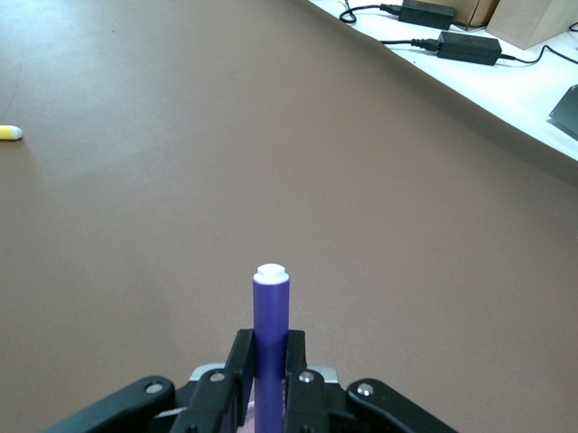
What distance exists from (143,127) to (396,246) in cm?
34.6

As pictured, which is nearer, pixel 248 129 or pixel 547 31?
pixel 248 129

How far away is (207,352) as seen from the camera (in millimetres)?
286

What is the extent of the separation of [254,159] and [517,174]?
33.3cm

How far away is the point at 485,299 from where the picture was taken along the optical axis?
33.0 cm

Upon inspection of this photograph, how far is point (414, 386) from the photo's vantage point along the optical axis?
27.9 centimetres

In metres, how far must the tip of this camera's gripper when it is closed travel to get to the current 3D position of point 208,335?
0.15

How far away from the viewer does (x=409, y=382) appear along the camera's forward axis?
28.1cm

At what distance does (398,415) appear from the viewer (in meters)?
0.10

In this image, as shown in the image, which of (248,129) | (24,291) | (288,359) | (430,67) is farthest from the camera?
(430,67)

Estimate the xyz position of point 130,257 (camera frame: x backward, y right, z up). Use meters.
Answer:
(-0.335, -0.155, -0.036)

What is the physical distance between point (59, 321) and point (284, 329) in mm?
244

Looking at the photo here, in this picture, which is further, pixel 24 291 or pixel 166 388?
pixel 24 291

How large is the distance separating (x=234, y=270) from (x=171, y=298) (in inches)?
2.43

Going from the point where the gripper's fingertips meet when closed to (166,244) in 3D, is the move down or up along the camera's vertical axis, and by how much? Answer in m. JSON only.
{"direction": "up", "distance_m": 0.039}

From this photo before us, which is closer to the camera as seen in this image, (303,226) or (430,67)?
(303,226)

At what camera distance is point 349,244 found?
0.36 m

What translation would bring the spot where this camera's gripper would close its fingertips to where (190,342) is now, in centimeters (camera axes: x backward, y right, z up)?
(-12.6, -7.4, -3.9)

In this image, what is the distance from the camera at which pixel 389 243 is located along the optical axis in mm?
365

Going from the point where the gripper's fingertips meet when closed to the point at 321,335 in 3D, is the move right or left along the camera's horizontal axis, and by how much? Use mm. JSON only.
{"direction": "right", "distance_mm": 35}

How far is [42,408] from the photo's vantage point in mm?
255

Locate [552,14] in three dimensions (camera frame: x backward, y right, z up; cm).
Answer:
(-64.8, 48.4, 38.3)

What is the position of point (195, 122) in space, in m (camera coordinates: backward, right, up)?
(-0.464, -0.128, 0.131)

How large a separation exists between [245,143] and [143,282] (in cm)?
21.3

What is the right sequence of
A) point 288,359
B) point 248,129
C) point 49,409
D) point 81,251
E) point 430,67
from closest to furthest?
point 288,359 < point 49,409 < point 81,251 < point 248,129 < point 430,67

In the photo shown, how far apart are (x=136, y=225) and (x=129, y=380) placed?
15.2 cm

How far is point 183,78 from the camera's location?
525 mm
